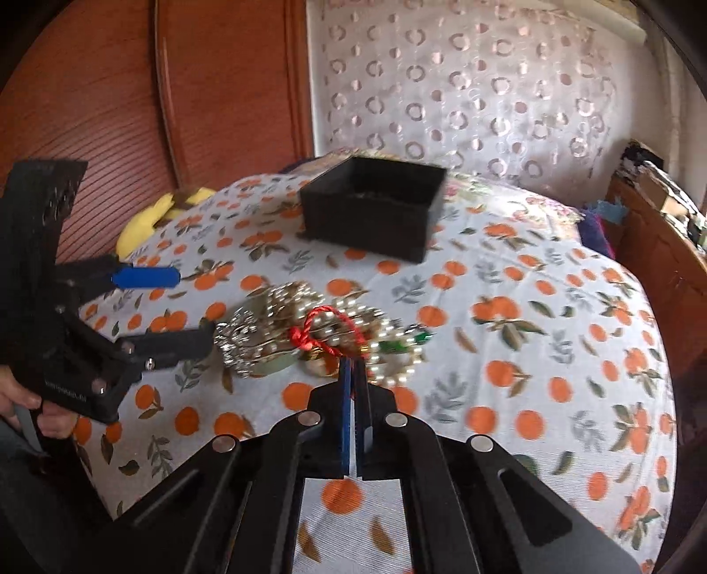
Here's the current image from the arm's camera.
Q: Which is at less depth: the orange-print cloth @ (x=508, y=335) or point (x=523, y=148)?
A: The orange-print cloth @ (x=508, y=335).
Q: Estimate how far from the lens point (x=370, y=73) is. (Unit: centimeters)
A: 156.6 cm.
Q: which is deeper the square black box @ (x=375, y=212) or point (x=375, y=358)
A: The square black box @ (x=375, y=212).
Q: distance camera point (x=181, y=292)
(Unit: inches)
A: 9.2 in.
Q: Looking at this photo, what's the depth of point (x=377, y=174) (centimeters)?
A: 32.3 cm.
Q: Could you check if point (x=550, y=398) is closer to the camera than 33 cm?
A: Yes.
